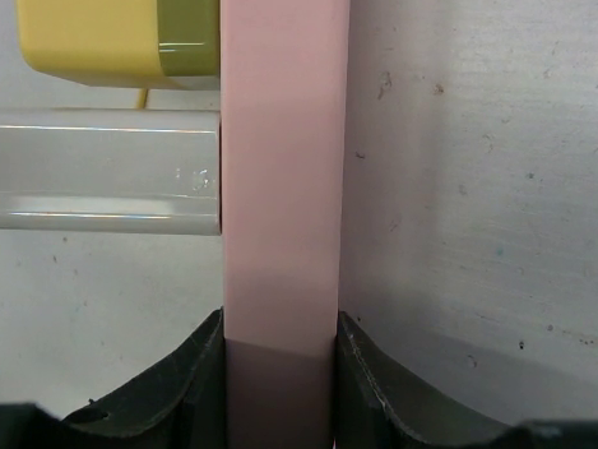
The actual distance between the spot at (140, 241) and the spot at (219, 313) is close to 7.9 centimetres.
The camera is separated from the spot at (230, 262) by 11.2 centimetres.
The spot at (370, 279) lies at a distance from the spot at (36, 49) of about 10.0 centimetres.
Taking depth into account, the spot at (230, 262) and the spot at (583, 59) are 8.8 centimetres apart.
